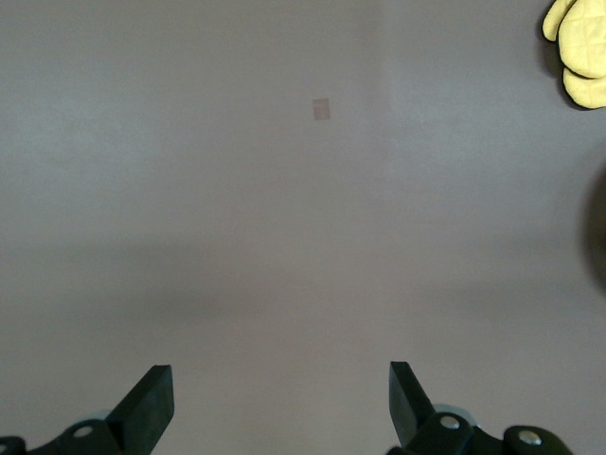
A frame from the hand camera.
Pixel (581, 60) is 30 mm above the tabletop.
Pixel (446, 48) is 0 mm above the tabletop.
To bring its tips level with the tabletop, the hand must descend 396 mm.
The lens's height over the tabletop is 549 mm.
